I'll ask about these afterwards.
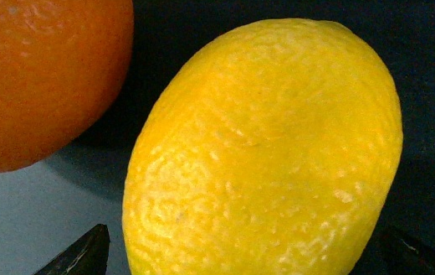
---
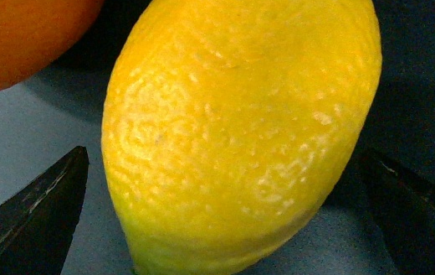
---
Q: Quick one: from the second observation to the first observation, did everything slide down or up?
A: Down
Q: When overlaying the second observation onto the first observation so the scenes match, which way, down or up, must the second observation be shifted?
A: Down
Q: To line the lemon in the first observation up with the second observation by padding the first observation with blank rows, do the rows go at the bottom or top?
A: Bottom
